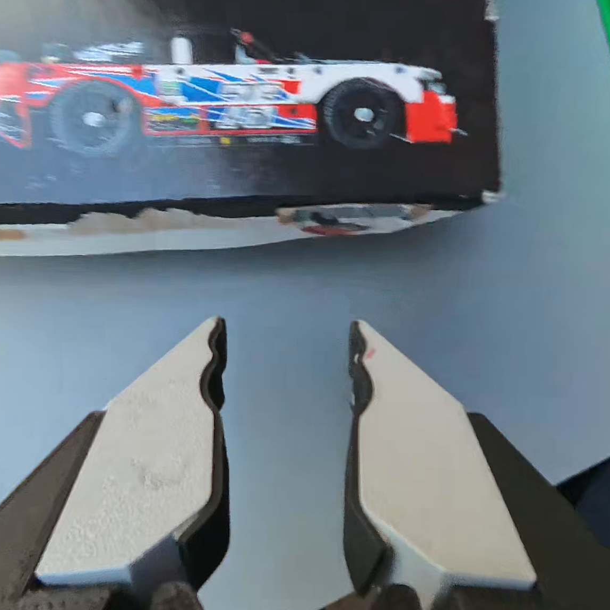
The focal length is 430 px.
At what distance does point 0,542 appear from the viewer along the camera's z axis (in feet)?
0.20

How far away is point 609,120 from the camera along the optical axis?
22.9 centimetres

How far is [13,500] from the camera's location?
0.220 ft

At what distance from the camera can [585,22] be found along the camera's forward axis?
0.23 m

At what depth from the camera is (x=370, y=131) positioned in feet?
0.45

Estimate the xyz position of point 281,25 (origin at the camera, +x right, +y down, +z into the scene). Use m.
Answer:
(-0.008, -0.081, 0.139)

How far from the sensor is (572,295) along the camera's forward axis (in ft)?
0.72

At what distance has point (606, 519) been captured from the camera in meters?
0.21

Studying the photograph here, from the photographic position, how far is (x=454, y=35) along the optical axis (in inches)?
5.71

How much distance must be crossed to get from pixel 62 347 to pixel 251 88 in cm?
13.6

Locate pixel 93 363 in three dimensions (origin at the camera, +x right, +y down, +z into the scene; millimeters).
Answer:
(-97, 28, 190)

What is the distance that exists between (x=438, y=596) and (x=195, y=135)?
0.421 ft

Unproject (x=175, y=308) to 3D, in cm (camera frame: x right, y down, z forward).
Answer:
(-6.0, 0.3, 19.7)

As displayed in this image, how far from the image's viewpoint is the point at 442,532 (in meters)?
0.07

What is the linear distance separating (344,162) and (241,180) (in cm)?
3.1

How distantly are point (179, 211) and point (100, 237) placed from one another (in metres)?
0.03
